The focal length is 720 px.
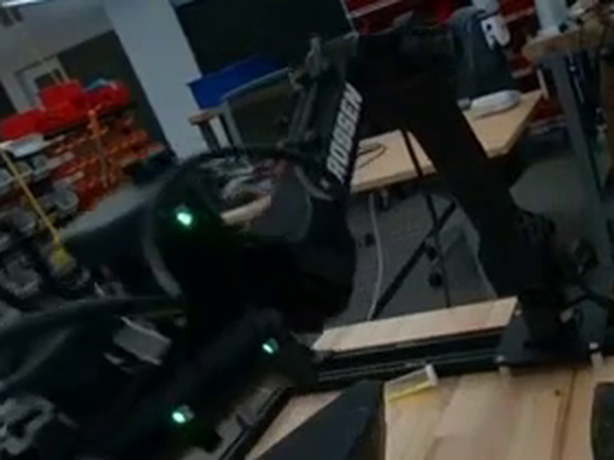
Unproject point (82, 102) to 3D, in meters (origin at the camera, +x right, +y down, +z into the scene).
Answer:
(-1.344, -0.769, 4.761)

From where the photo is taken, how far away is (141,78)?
555.8 cm

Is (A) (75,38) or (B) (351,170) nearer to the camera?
(B) (351,170)

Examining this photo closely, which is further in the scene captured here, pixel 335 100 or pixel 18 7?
pixel 18 7

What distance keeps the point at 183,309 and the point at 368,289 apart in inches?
121.62

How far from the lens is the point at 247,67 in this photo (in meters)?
4.700

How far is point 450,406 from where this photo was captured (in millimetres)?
782

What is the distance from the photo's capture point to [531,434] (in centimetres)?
67.0

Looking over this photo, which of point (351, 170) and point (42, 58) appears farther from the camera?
point (42, 58)

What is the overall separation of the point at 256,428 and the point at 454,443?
0.289 metres

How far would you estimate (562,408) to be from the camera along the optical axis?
0.688m

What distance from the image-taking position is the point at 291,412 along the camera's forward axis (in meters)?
0.919

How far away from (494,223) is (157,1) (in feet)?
16.992

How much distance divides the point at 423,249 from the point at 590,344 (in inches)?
112.95

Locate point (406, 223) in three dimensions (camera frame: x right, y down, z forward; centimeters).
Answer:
(53.9, -3.5, 382.5)

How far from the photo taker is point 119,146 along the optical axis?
4874 millimetres

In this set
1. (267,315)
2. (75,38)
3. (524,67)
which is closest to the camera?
(267,315)

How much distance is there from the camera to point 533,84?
8.554ft

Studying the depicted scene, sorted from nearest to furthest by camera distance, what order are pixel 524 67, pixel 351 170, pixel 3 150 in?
1. pixel 351 170
2. pixel 524 67
3. pixel 3 150

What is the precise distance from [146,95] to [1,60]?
1.069 m

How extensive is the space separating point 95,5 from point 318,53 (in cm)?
546.6

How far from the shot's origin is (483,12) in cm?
236.7

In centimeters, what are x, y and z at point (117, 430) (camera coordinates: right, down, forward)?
(-9.1, 9.9, 36.2)
